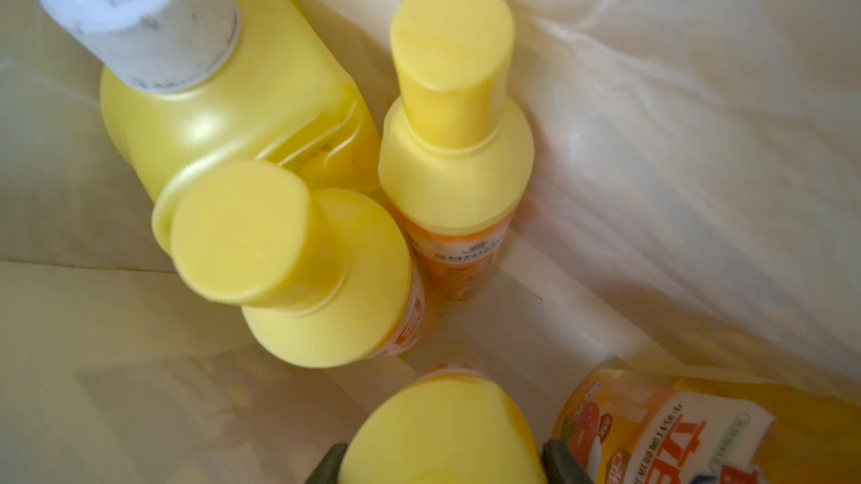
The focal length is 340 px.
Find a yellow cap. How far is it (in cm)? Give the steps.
Pixel: (453, 37)
Edges: (392, 52), (507, 72)
Apparent size = √((507 - 392)² + (72 - 52)²) = 117 px
Real size ≈ 2.5 cm
Distance = focal length × real size / apparent size = 340 × 2.5 / 117 = 7.3 cm
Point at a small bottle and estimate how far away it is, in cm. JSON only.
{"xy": [456, 143], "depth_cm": 9.0}
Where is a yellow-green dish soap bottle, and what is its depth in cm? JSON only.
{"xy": [223, 82], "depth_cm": 9.2}
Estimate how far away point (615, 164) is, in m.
0.108
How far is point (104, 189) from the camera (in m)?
0.133
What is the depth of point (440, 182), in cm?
10.1
